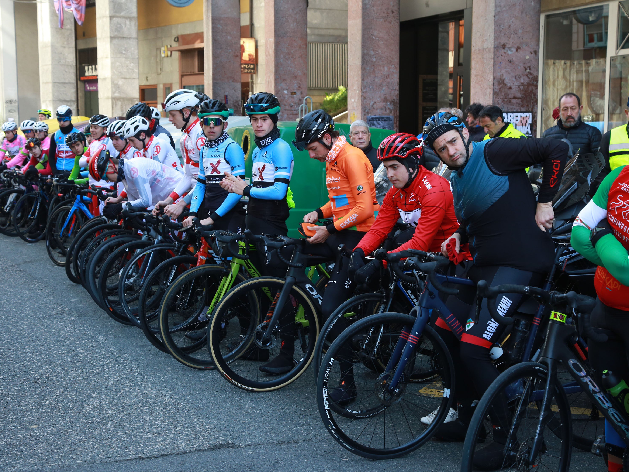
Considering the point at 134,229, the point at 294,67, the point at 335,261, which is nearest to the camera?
the point at 335,261

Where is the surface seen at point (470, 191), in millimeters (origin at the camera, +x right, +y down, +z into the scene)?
(873, -249, 3929)

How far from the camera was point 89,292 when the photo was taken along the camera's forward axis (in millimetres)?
7054

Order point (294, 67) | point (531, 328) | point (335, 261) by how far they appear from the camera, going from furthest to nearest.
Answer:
point (294, 67) → point (335, 261) → point (531, 328)

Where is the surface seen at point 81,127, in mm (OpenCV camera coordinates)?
(-5898, -2738, 17902)

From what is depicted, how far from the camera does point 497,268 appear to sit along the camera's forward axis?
12.7 ft

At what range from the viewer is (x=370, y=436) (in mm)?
4171

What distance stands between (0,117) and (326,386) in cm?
3492

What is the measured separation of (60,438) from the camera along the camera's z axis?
429 cm

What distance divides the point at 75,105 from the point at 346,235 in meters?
26.4

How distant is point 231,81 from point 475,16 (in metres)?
10.1

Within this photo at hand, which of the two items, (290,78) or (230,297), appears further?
(290,78)

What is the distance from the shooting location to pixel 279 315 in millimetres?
5012

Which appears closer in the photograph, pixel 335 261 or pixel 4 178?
pixel 335 261

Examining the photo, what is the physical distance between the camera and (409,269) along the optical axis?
388cm

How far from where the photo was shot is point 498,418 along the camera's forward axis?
3.21 meters

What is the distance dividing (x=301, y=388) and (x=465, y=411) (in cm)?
143

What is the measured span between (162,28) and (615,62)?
2560 centimetres

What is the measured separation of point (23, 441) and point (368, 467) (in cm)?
208

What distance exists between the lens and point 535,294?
306 cm

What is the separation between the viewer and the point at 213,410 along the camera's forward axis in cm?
476

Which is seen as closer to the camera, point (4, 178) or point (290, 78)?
point (4, 178)

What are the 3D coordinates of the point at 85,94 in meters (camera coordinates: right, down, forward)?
(-13.10, -8.10, 40.42)
